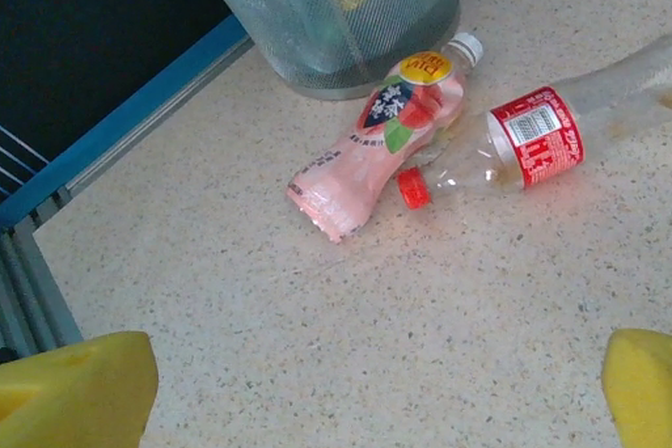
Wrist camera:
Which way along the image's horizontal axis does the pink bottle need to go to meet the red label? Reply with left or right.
right

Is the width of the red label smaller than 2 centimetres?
no

